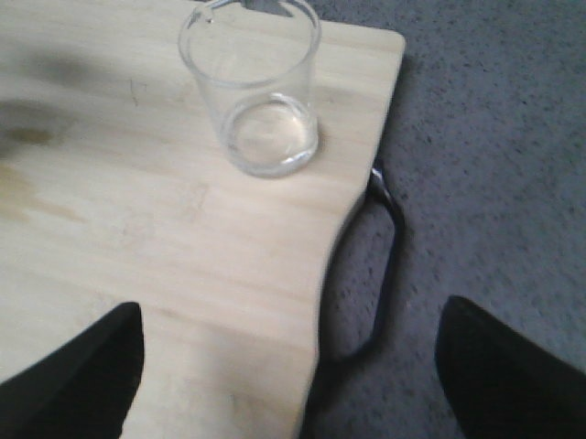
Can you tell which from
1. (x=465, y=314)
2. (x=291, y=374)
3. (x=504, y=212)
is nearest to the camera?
(x=465, y=314)

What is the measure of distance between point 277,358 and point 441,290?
0.247ft

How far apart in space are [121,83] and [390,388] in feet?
0.63

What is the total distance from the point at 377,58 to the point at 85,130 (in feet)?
0.49

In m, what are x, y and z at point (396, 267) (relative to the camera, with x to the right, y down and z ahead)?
(0.042, 0.024, 0.187)

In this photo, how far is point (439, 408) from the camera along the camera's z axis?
167 millimetres

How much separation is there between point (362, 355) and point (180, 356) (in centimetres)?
6.6

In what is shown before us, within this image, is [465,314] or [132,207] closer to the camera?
[465,314]

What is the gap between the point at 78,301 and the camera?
175mm

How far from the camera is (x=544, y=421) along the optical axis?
0.236 ft

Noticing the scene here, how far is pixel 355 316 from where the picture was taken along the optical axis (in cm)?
18.3

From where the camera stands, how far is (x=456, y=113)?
23.3 centimetres

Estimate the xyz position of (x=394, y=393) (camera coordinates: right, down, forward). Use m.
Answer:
(0.037, 0.069, 0.170)

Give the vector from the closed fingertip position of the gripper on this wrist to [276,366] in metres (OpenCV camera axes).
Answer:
(-0.008, 0.023, 0.042)

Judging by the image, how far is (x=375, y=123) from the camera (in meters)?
0.21

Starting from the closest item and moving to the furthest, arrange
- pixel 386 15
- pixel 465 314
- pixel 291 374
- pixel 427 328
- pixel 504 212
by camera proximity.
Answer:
1. pixel 465 314
2. pixel 291 374
3. pixel 427 328
4. pixel 504 212
5. pixel 386 15

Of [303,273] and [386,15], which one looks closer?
[303,273]

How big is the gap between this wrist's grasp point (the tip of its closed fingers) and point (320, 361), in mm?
55

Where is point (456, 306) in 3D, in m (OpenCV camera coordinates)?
(0.038, 0.023, 0.107)

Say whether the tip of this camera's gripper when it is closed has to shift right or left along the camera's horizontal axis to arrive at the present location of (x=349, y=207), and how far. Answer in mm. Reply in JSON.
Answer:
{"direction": "right", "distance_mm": 22}

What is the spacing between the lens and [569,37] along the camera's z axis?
256 millimetres

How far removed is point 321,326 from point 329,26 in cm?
15.8

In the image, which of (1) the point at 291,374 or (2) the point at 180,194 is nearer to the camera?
(1) the point at 291,374

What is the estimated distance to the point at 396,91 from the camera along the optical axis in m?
0.24

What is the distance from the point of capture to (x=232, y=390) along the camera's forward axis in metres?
0.16

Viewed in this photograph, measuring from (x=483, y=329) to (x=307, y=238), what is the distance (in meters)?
0.10

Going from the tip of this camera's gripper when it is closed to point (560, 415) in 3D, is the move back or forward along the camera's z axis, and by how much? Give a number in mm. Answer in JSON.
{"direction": "back", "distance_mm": 50}
